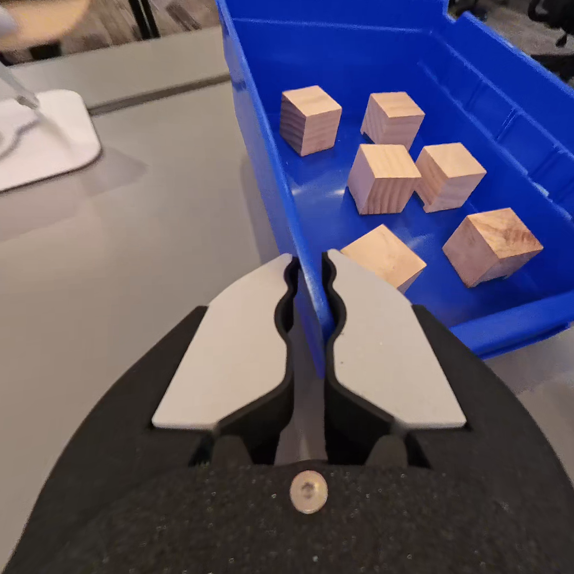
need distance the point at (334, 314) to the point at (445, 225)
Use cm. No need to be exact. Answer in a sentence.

It comes to 20 centimetres.

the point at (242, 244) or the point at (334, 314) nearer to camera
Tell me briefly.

Closer: the point at (334, 314)

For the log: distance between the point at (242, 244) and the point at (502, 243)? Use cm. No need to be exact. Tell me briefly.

Just about 20 centimetres.

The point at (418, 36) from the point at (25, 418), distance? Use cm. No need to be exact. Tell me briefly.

About 43 centimetres, straight-line.

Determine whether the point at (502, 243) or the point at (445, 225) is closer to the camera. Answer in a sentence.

The closer one is the point at (502, 243).

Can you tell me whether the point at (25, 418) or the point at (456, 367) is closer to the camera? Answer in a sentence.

The point at (456, 367) is closest.

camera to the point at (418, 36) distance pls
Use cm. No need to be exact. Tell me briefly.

27 centimetres or so.

